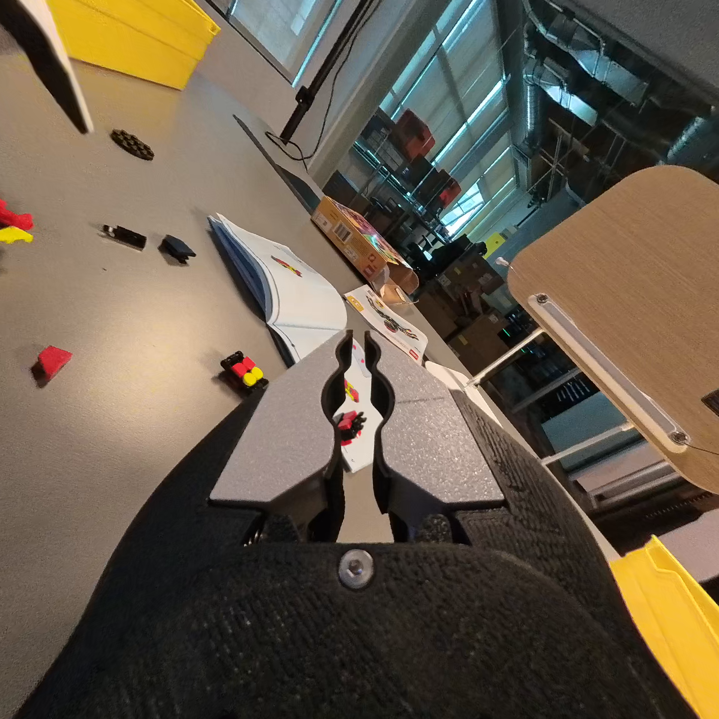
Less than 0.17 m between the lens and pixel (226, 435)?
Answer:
Yes
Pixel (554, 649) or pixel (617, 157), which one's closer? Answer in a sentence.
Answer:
Pixel (554, 649) is nearer.
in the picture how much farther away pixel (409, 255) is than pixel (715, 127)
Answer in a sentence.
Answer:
Pixel (409, 255) is farther by 2.30 m.
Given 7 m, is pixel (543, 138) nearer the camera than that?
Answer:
Yes
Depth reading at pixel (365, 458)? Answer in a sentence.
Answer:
I'd estimate 0.22 m.
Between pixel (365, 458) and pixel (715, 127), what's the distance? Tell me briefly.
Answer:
About 4.22 m, straight-line.
